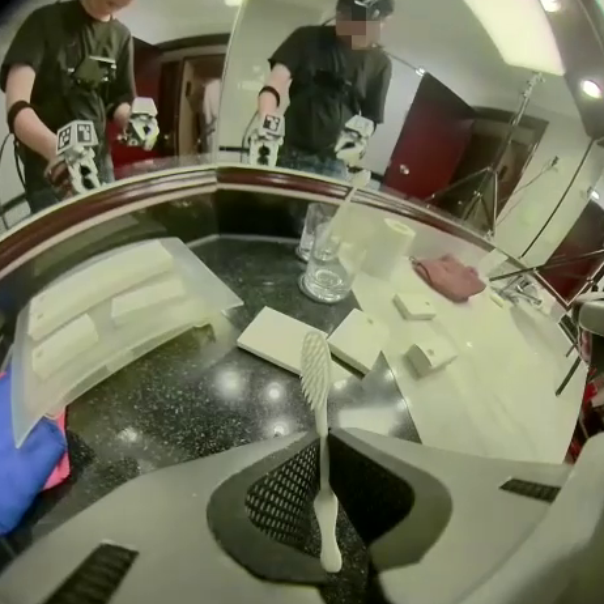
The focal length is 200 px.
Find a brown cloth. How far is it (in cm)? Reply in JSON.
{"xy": [458, 281], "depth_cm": 42.4}
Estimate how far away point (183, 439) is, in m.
0.135
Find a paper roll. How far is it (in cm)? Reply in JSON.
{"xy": [391, 241], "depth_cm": 32.7}
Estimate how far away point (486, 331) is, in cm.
38.3
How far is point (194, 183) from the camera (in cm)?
23.8
